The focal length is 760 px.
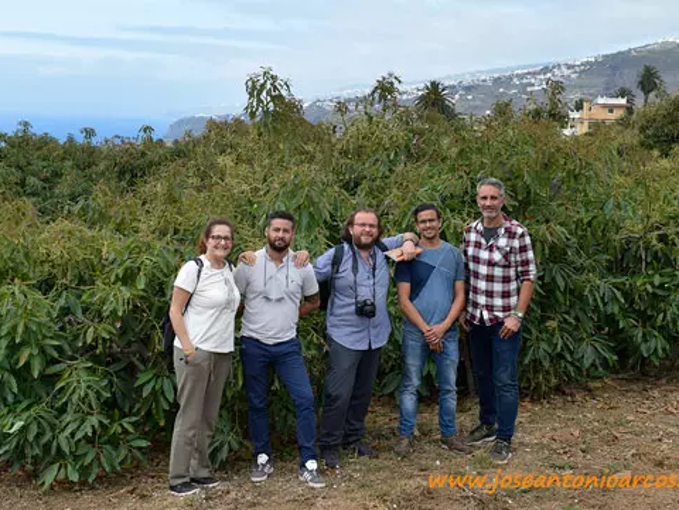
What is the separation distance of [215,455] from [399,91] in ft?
13.6

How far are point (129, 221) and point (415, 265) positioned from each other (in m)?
2.24

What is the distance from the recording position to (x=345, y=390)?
439 centimetres

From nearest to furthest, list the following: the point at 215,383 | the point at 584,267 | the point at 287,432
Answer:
the point at 215,383 < the point at 287,432 < the point at 584,267

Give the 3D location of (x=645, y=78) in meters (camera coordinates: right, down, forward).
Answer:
(29.82, -17.15, 74.09)

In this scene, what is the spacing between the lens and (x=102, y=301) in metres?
4.40

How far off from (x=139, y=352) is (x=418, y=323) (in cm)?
169

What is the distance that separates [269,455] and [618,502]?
1936mm

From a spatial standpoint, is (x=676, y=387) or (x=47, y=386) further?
(x=676, y=387)

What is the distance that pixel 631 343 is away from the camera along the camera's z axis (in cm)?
629

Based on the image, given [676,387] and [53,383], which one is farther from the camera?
[676,387]

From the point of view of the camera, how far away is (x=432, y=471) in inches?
176

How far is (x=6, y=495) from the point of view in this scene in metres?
4.41

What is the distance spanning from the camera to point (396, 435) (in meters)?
5.20

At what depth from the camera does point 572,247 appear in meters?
5.82

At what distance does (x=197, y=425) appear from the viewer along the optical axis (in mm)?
4105

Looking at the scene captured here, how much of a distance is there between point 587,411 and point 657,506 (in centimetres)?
178

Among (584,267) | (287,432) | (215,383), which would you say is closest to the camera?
(215,383)

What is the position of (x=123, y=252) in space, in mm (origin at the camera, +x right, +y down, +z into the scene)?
(-1301, -13, 4552)

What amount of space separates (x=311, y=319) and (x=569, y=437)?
1914 mm

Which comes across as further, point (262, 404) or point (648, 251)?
point (648, 251)

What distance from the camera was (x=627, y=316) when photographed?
6.13 meters

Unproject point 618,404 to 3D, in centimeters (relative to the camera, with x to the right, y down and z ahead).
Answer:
(214, 115, 584)
